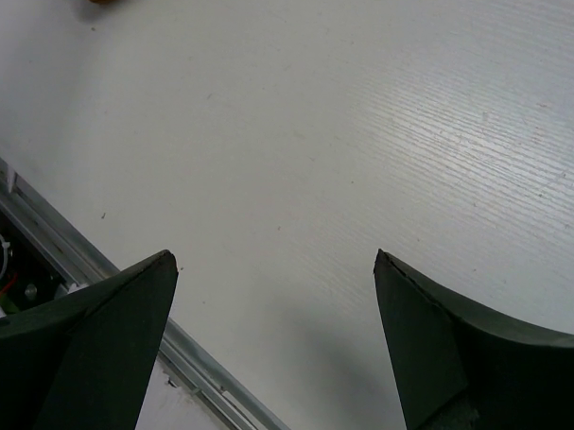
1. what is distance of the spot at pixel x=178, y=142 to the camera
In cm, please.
36.3 centimeters
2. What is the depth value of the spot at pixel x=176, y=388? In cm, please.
34.0 centimeters
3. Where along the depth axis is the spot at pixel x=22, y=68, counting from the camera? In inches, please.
19.3 inches
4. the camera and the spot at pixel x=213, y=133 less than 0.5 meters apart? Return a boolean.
True
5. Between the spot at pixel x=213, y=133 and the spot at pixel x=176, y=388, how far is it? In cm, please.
23.9 centimeters
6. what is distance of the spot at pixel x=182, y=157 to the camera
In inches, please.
14.2 inches
